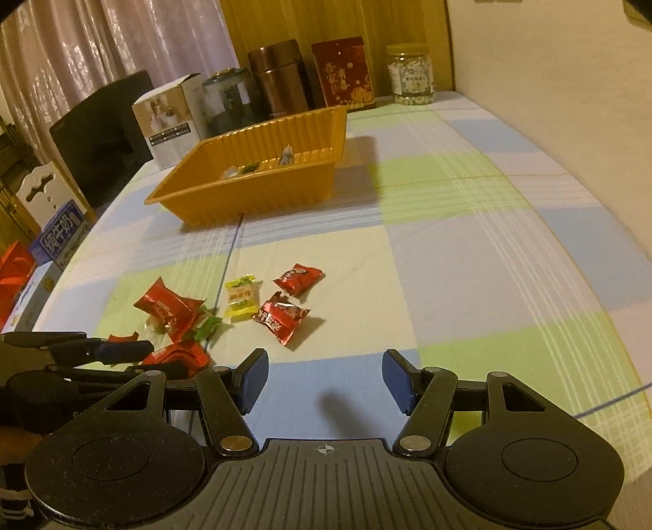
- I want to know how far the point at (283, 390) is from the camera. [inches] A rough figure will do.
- Maybe 8 inches.
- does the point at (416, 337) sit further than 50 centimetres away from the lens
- nope
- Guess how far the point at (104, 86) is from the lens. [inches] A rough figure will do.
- Estimated at 23 inches.
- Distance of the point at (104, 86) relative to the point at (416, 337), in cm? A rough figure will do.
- About 103 centimetres, straight-line.
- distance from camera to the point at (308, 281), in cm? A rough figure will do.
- I'd say 27 centimetres.
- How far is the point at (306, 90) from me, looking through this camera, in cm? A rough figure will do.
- 56 centimetres from the camera.
